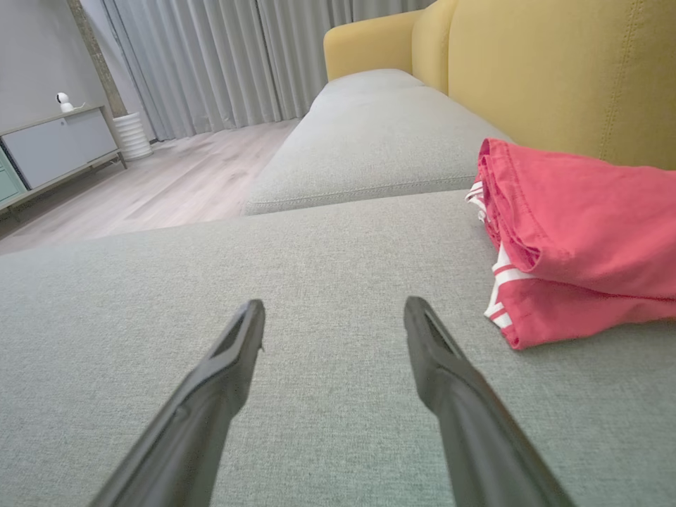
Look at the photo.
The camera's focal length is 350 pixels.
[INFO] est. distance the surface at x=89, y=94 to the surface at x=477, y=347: 12.1 ft
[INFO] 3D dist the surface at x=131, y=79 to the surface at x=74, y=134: 4.9 ft
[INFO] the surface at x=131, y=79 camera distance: 11.5 ft
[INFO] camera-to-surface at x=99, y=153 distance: 8.5 ft
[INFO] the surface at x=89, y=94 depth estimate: 9.4 ft
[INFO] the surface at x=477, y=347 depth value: 0.7 ft
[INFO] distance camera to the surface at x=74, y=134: 7.8 ft
